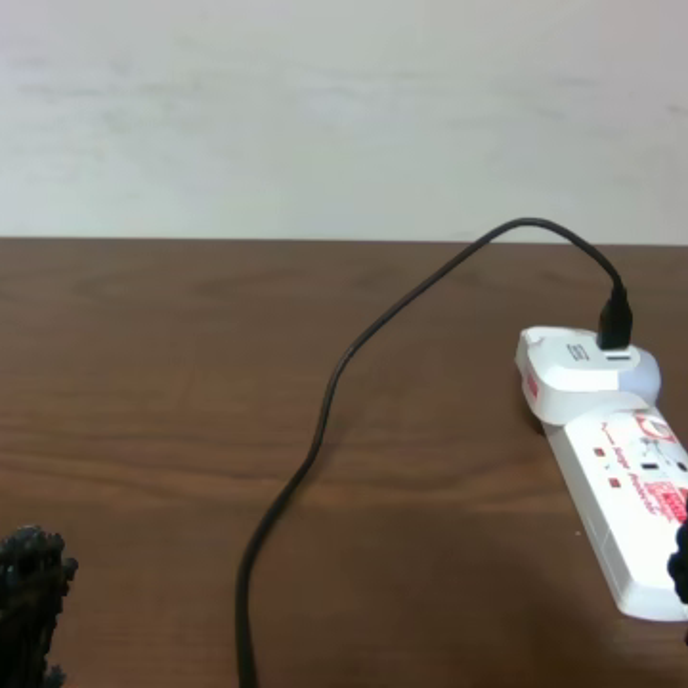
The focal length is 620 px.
For the fingers to line up with the black plug near (616, 327), the hand should shift 14.7 cm right.
From the hand's current position, the strip near (625, 499) is to the right.
The forward distance from the fingertips along the approach axis to the black plug near (616, 327) is 24.4 cm.
The approach depth from the fingertips to the strip near (625, 499) is about 16.7 cm.
